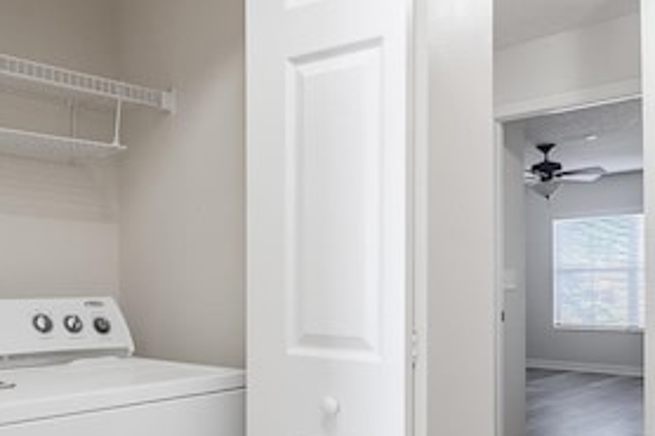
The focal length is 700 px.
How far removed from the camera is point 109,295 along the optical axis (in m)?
2.30

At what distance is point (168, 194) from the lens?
2182mm

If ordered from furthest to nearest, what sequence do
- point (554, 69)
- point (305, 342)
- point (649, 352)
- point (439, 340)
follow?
1. point (554, 69)
2. point (649, 352)
3. point (439, 340)
4. point (305, 342)

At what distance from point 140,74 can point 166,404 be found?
4.11ft

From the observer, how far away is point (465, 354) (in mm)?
2111

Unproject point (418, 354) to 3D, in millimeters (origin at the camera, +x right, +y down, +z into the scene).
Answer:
(161, 257, 1328)

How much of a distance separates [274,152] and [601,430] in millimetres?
5167

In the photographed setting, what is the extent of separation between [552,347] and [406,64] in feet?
31.5

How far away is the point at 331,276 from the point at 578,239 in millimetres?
9246

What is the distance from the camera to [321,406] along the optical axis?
137 centimetres

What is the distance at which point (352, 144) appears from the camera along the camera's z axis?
4.58 feet

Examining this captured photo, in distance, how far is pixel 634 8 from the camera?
380 cm

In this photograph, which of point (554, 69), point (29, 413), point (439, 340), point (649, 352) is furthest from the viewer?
point (554, 69)

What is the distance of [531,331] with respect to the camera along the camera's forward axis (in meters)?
10.4

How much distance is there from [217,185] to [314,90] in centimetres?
66

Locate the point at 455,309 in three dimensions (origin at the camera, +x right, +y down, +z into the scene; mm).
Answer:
(354, 271, 2087)

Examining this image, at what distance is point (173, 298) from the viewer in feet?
7.02

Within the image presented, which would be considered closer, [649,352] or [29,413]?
[29,413]

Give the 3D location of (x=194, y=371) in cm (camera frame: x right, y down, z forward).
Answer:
(-33, 37, 166)

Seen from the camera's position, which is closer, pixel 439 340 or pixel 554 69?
pixel 439 340

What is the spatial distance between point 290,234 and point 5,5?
1.31 meters

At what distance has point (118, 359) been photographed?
193 centimetres

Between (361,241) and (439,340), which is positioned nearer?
(361,241)
